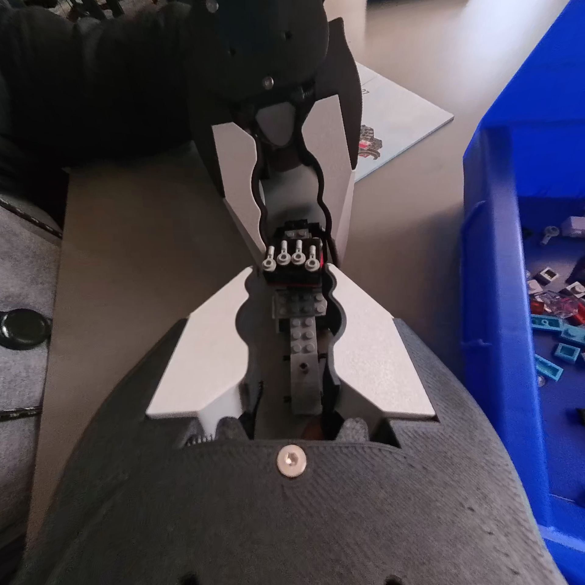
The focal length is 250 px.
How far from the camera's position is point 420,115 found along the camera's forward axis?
22.8 centimetres

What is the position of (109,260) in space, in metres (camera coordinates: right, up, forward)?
(-0.172, 0.030, 0.231)

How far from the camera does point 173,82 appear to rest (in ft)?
0.719

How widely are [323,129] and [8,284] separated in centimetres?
26.6

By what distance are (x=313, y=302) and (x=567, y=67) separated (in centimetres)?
17.2

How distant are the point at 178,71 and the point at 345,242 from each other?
0.692 feet

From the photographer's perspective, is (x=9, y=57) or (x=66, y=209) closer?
(x=9, y=57)

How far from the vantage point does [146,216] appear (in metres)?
0.246

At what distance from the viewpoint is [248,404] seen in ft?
0.255

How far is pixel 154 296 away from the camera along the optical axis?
0.206 metres

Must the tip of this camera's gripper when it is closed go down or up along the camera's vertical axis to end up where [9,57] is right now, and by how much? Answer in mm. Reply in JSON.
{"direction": "up", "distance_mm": 182}

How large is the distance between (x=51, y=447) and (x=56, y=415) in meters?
0.021

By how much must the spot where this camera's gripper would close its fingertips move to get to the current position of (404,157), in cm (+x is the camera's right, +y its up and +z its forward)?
(9.9, 10.3, 6.1)

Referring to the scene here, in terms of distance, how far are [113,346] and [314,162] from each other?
0.204 meters

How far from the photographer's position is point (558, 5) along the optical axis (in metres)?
0.254

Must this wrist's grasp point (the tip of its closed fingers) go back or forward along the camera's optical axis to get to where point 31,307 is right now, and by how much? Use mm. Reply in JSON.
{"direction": "forward", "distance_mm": 51}

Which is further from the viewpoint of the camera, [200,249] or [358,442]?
[200,249]

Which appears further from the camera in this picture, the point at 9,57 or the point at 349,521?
the point at 9,57

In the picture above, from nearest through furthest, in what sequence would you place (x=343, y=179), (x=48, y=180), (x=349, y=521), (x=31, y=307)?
(x=349, y=521) < (x=343, y=179) < (x=31, y=307) < (x=48, y=180)

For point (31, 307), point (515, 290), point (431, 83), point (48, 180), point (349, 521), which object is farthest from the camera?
point (48, 180)

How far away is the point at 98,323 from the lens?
20.5cm

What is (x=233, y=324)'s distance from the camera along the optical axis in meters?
0.091

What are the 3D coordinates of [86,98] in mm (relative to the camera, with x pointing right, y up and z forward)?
(-189, 178, 226)

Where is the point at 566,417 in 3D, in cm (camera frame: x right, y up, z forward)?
(14.0, -6.4, 12.6)

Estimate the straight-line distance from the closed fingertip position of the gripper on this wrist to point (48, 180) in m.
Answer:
0.311

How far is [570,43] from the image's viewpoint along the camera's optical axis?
0.114 m

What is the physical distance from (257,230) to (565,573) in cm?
17.9
